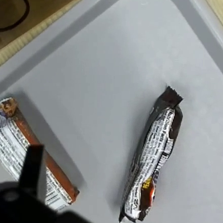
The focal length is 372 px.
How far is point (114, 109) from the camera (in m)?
0.359
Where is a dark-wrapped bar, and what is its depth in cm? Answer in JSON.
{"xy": [152, 156], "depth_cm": 34.4}
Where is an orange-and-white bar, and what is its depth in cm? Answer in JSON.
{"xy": [11, 140], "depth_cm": 34.1}
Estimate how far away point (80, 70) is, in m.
0.350
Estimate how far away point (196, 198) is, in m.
0.380
